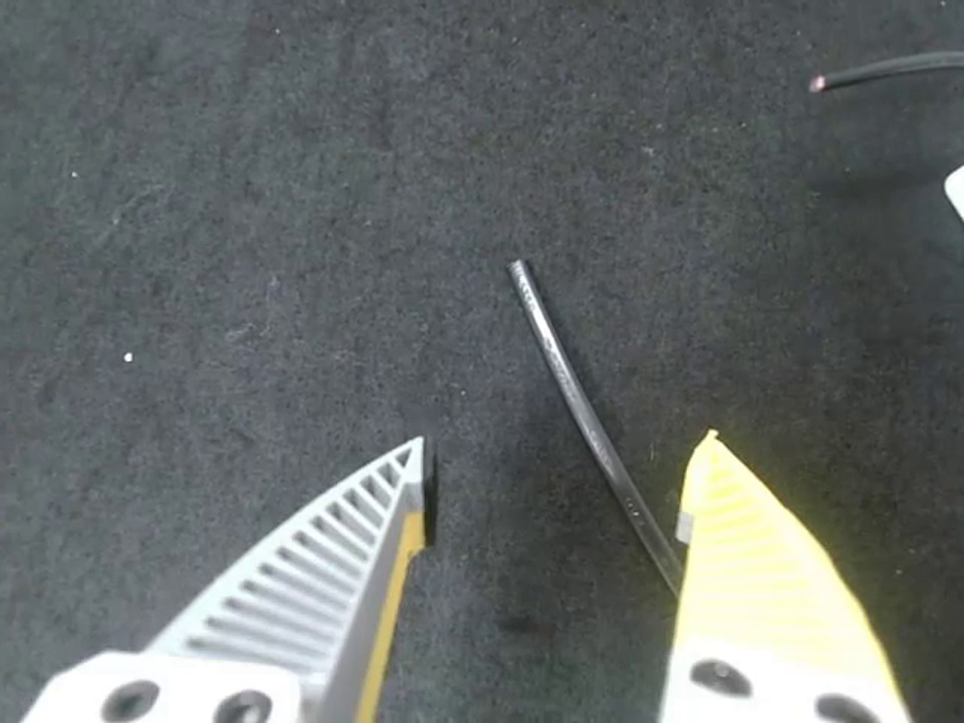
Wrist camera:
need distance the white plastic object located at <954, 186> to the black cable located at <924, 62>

About 3.4cm, straight-line.

